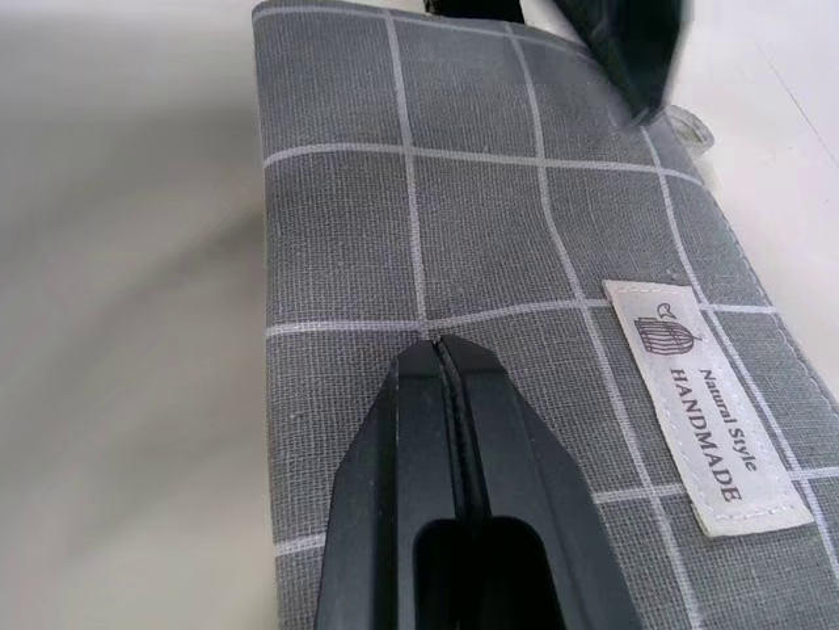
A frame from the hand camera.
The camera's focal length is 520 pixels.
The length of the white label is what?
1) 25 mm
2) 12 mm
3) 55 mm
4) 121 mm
3
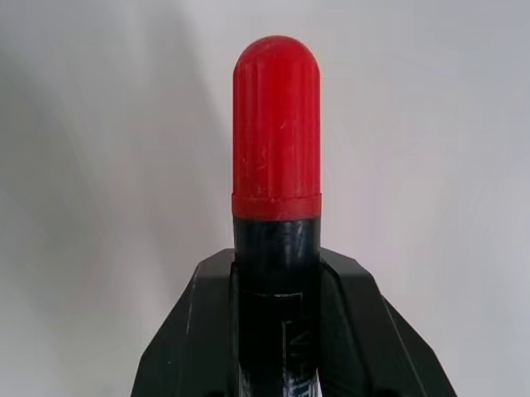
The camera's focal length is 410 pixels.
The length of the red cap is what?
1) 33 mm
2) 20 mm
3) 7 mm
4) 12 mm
1
